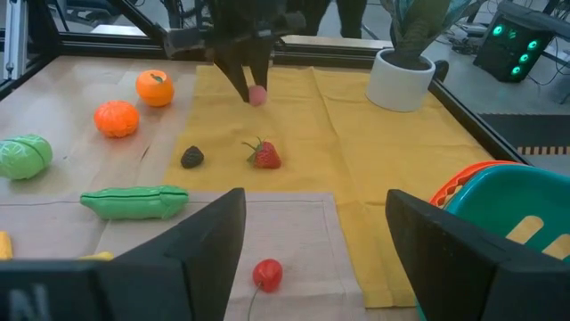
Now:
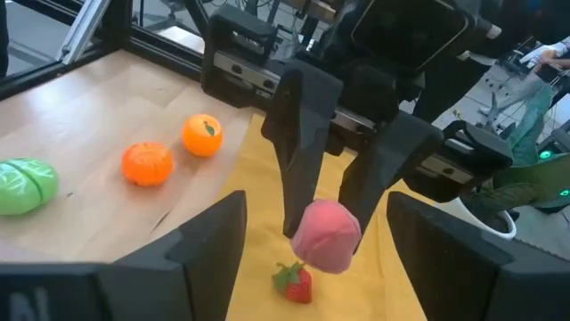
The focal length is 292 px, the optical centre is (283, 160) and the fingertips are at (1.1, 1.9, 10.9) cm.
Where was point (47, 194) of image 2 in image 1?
[46, 156]
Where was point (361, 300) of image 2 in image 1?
[320, 153]
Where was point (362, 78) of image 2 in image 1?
out of view
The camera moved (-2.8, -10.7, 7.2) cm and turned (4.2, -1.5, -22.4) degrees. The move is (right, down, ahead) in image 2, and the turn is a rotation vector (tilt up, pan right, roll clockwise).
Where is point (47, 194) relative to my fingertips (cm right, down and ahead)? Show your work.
Same point in image 1: (46, 156)
Lens distortion: small
Without the rotation = (46, 156) rotated by (-4.2, 1.5, 22.4) degrees = (75, 91)
Parallax in y = 91 - 194 = -103 px
Pixels from centre = 91 - 160 = -69 px
Depth = (focal length · move down - pixels from centre · move ahead) / parallax = (292 · (-10.7) - (-69) · 7.2) / (-103) = (-3124.4 - (-496.8)) / (-103) = -2627.6 / (-103) = 25.5 cm
Right of the camera ≈ -20.9 cm
Down from the camera ≈ 3.1 cm
From the fingertips = (right, down, depth) - fingertips = (-20.9, 3.1, 25.5) - (1.1, 1.9, 10.9) = (-22.0, 1.2, 14.6) cm
Is that point where the fingertips would close? no
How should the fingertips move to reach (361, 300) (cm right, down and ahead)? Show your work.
Same point in image 1: (320, 153)
Lens distortion: small
Without the rotation = (320, 153) rotated by (-4.2, 1.5, 22.4) degrees = (323, 190)
Parallax in y = 190 - 300 = -110 px
Pixels from centre = 190 - 160 = 30 px
Depth = (focal length · move down - pixels from centre · move ahead) / parallax = (292 · (-10.7) - 30 · 7.2) / (-110) = (-3124.4 - 216) / (-110) = -3340.4 / (-110) = 30.4 cm
Right of the camera ≈ 8.2 cm
Down from the camera ≈ 14.8 cm
From the fingertips = (right, down, depth) - fingertips = (8.2, 14.8, 30.4) - (1.1, 1.9, 10.9) = (7.1, 12.9, 19.5) cm
Is that point where the fingertips would close? no
